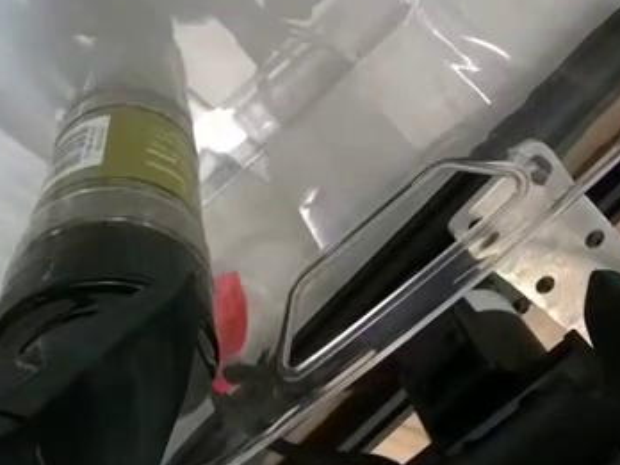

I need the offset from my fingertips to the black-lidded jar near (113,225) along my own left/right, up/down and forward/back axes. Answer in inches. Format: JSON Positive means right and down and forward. {"right_in": -2.4, "down_in": -0.3, "forward_in": 0.7}
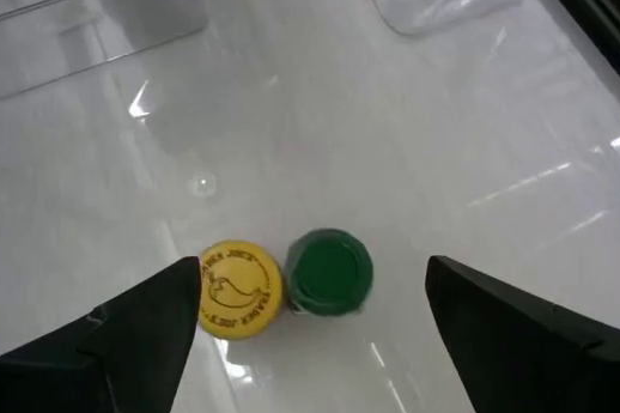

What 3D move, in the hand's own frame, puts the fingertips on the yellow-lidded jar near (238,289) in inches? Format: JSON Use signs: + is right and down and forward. {"right_in": -1.3, "down_in": 1.9, "forward_in": 2.9}
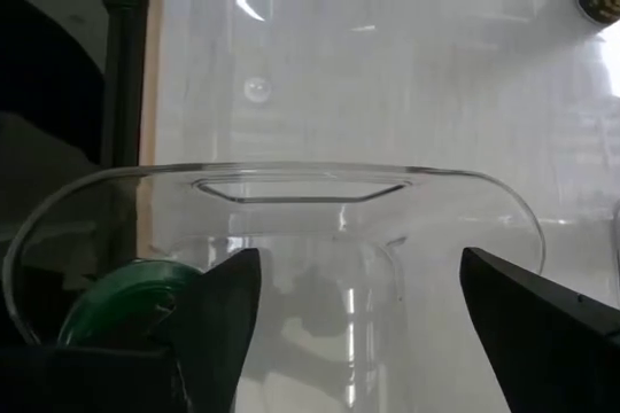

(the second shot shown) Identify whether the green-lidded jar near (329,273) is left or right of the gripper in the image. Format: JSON {"result": "right"}
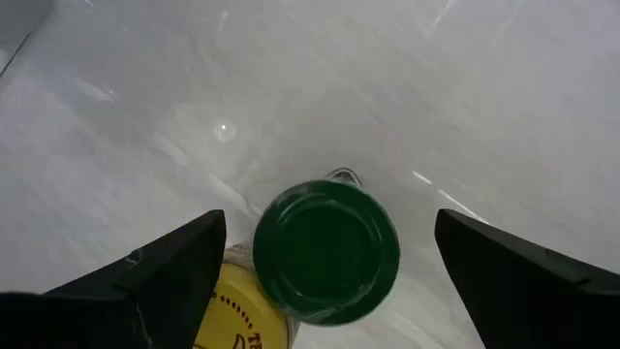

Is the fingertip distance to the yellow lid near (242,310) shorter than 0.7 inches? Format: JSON {"result": false}
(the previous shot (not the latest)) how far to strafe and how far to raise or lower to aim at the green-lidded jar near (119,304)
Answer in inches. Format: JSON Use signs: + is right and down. {"right_in": -2.6, "down_in": 0.0}
